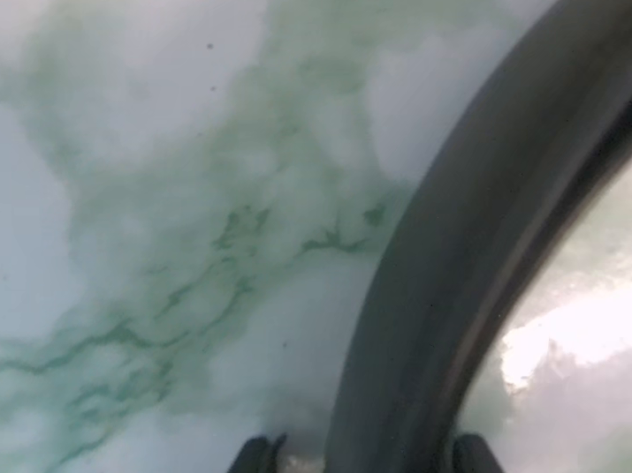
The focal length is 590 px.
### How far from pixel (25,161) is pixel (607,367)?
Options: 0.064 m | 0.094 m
0.094 m

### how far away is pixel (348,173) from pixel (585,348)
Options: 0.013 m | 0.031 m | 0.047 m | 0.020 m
0.047 m

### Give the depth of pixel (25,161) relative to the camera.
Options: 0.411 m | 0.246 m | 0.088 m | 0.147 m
0.088 m

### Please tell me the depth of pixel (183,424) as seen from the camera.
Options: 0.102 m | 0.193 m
0.102 m

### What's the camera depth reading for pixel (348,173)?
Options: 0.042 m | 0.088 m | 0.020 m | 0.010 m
0.088 m

